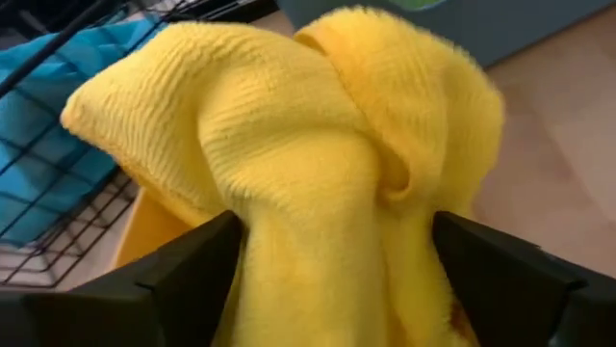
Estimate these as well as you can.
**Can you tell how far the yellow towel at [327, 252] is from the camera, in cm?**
8

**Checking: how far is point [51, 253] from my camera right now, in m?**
0.28

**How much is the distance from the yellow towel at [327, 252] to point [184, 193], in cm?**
5

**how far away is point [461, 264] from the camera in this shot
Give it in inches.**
4

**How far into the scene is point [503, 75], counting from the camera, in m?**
0.20

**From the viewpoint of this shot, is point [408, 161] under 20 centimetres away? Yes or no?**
yes

